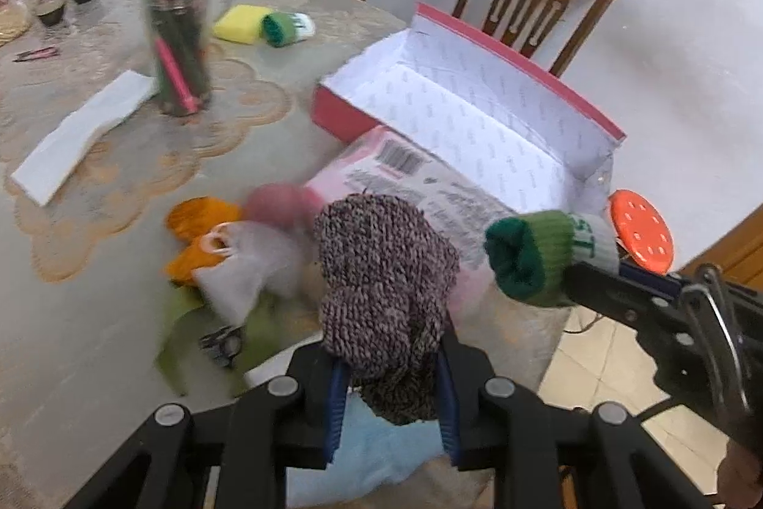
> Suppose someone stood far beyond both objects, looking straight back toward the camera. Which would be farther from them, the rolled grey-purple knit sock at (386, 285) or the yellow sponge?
The rolled grey-purple knit sock
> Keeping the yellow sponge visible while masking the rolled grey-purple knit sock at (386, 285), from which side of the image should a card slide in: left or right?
Right
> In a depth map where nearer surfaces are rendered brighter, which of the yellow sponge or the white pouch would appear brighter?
The white pouch
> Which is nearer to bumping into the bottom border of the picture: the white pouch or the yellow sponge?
The white pouch
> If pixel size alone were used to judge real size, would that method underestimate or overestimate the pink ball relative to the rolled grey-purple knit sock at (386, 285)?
Underestimate
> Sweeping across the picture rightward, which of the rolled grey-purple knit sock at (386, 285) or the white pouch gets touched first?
The white pouch
